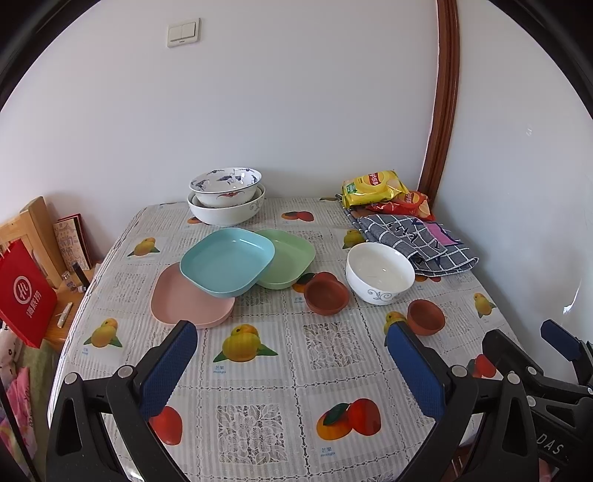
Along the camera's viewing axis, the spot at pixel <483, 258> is 51.7 centimeters out.
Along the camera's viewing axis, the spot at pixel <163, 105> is 45.4 centimeters out.
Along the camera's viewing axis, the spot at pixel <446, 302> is 37.5 centimeters out.
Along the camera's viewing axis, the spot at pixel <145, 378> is 6.0 centimeters out.
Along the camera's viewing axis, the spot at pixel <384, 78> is 49.1 centimeters out.
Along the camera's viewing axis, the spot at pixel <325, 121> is 57.3 centimeters out.
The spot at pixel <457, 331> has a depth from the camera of 32.1 centimeters.
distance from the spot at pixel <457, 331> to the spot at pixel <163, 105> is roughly 87.8 centimeters
